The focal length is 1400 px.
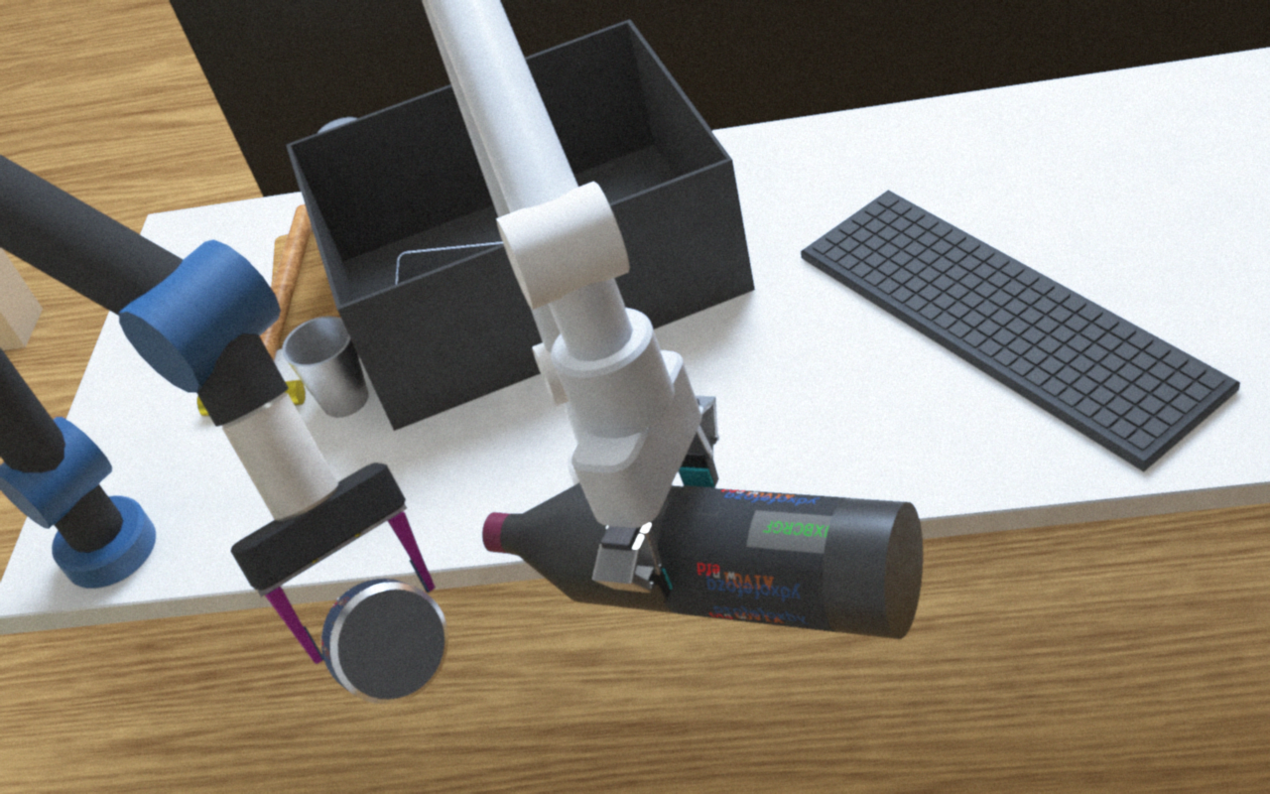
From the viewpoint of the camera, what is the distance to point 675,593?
3.045 feet

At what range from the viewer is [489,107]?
2.711 feet

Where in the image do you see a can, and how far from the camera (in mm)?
(384,640), 975 mm

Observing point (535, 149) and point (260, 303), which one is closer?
point (535, 149)

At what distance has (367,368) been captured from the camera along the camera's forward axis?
4.447ft

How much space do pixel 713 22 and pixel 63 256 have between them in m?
1.21

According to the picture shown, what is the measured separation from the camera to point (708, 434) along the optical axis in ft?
3.20

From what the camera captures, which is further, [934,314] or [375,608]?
[934,314]

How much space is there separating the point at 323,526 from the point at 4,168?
0.32 metres

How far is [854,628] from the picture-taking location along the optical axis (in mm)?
885

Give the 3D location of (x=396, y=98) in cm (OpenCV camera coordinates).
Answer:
(-34.8, -43.5, 204.2)

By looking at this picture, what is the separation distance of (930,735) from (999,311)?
785mm

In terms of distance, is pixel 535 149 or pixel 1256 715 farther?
pixel 1256 715

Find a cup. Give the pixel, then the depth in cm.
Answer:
(332,375), 139.7 cm

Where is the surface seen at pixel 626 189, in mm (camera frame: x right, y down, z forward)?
(-10, -240, 1616)

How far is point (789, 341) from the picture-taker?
1.40 metres

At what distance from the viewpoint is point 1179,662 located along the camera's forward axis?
6.290 feet

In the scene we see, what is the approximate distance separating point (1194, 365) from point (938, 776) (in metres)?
0.82

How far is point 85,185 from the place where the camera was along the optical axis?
3.28 m
